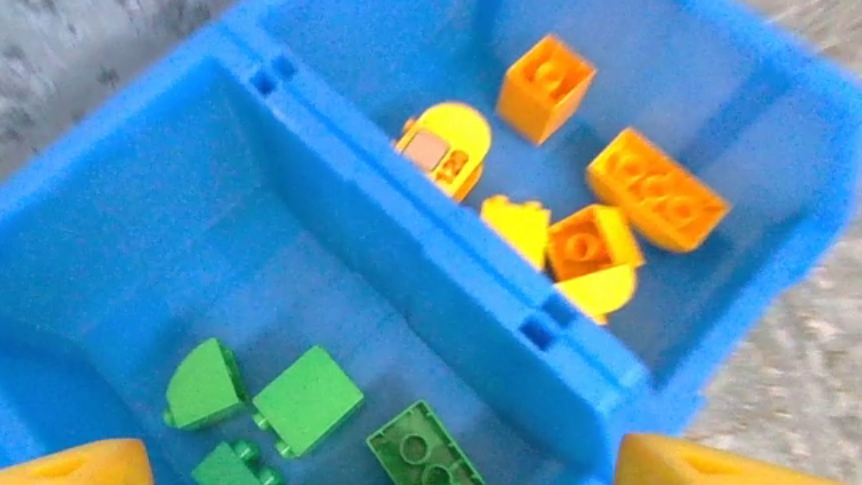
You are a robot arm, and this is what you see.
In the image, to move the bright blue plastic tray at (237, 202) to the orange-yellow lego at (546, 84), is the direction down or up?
up
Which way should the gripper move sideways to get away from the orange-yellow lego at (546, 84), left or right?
left
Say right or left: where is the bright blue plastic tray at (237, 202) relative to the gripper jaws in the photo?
left
